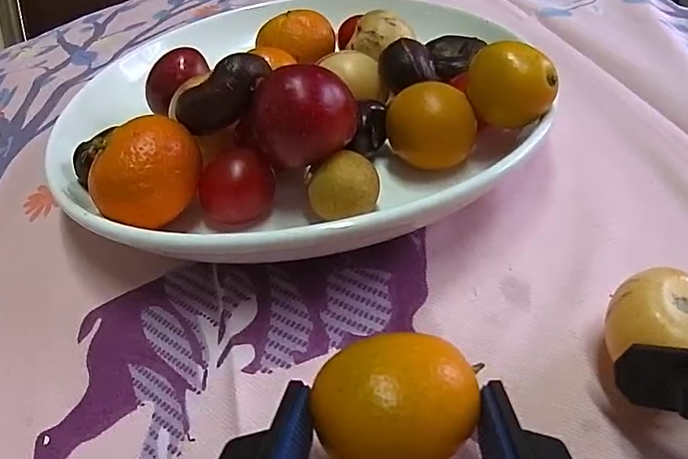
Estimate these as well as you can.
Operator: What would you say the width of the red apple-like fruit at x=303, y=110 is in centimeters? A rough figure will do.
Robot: 4 cm
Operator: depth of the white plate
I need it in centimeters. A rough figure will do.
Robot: 24 cm
